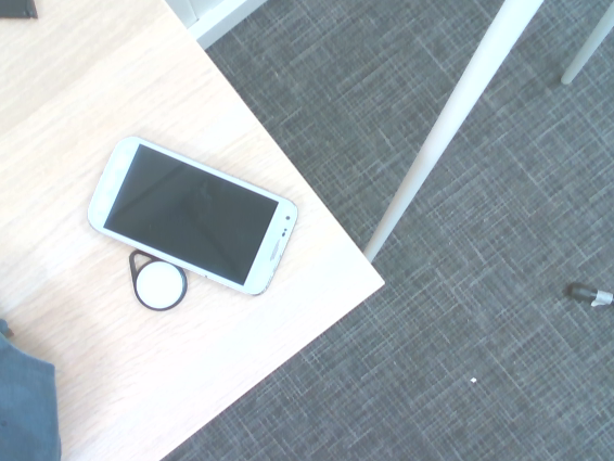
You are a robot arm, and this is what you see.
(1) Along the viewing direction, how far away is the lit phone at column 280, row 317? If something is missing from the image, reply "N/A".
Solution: N/A
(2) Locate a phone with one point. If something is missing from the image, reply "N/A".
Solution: column 194, row 215
